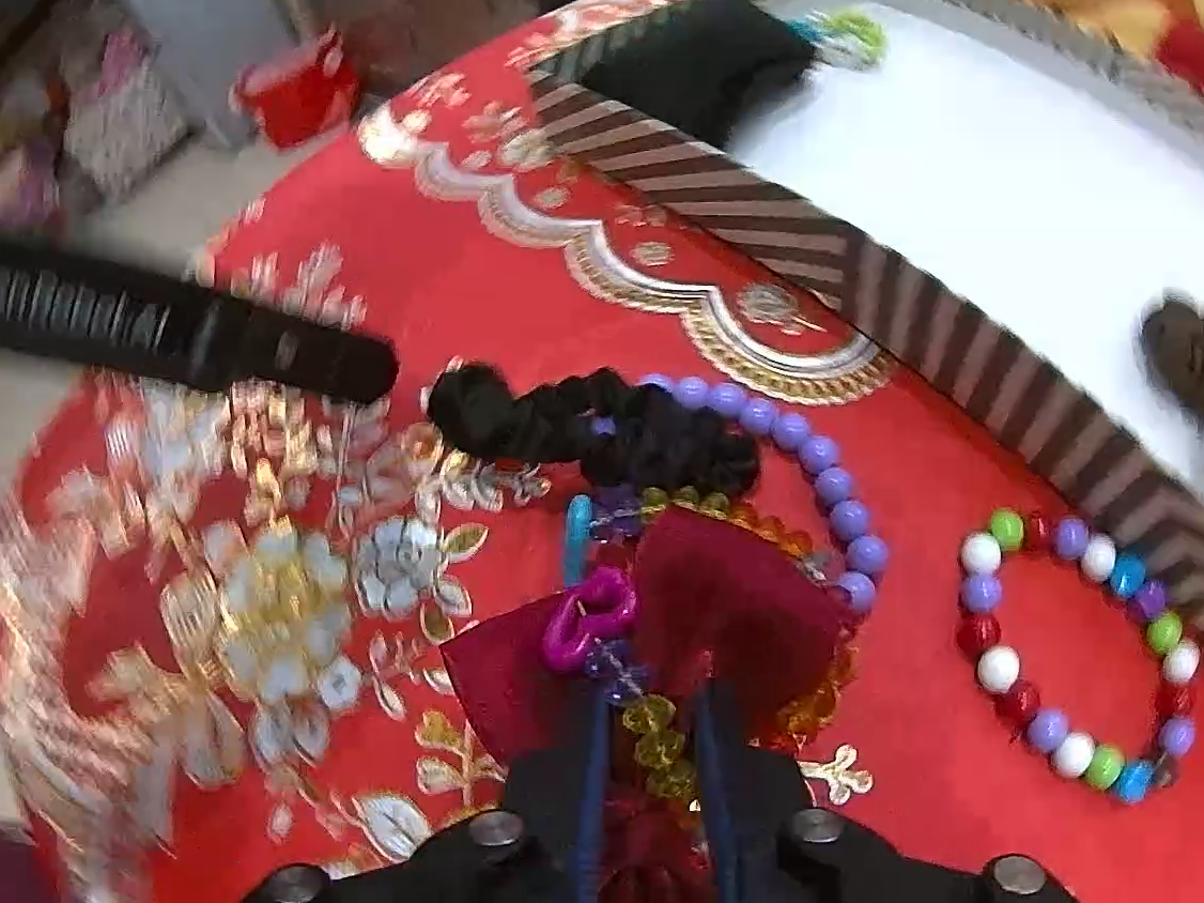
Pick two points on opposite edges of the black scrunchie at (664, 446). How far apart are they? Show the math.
Real size ≈ 7.9 cm
Edge pixels: (433, 386), (758, 464)
Size in pixels = √((758 - 433)² + (464 - 386)²) = 334 px
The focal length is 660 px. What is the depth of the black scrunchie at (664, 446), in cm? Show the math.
Distance = focal length · real size / size in pixels = 660 · 7.9 / 334 = 15.6 cm
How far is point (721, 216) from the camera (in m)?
0.180
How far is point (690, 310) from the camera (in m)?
0.183
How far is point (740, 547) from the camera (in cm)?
12.7
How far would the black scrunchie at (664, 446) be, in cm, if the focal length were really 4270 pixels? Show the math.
Distance = focal length · real size / size in pixels = 4270 · 7.9 / 334 = 101.0 cm
